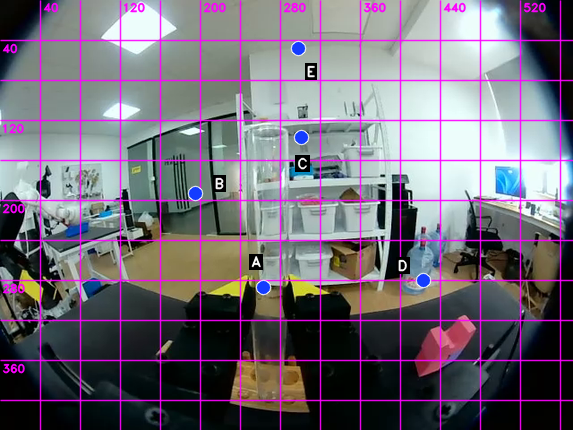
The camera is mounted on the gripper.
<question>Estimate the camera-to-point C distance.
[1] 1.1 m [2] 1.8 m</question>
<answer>2</answer>
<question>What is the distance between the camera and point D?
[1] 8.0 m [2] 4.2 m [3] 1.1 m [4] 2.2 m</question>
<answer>3</answer>
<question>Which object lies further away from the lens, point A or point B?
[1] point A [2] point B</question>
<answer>2</answer>
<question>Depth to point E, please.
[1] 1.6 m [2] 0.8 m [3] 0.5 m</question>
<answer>1</answer>
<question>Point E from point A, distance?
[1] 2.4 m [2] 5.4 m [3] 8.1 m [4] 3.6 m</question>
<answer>1</answer>
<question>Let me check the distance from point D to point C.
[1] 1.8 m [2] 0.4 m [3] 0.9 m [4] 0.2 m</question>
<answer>1</answer>
